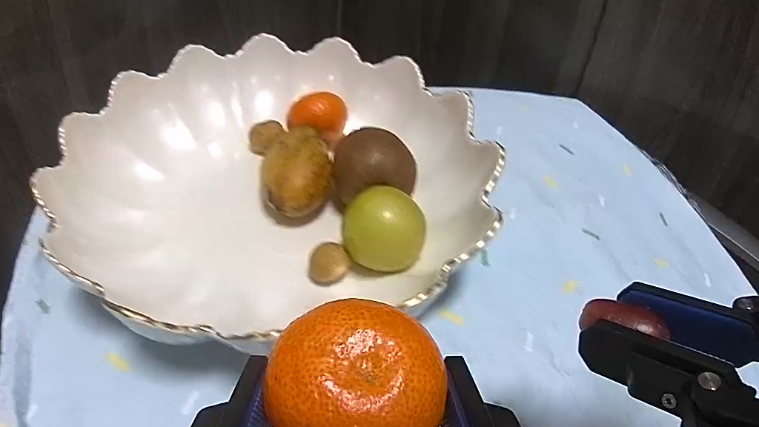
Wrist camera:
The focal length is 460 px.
- Switching sharp focus from the large orange mandarin seen at (x=353, y=394) to the green fruit seen at (x=382, y=220), should the focus distance move farther or nearer?
= farther
- If the photo is revealed on screen with a downward wipe, which of the large orange mandarin seen at (x=353, y=394) or the kiwi seen at (x=370, y=156) shows up first?
= the kiwi
- Using a depth slice that isolates whichever of the green fruit seen at (x=382, y=220) and the large orange mandarin seen at (x=353, y=394) is nearer, would the slice contain the large orange mandarin seen at (x=353, y=394)?
= yes
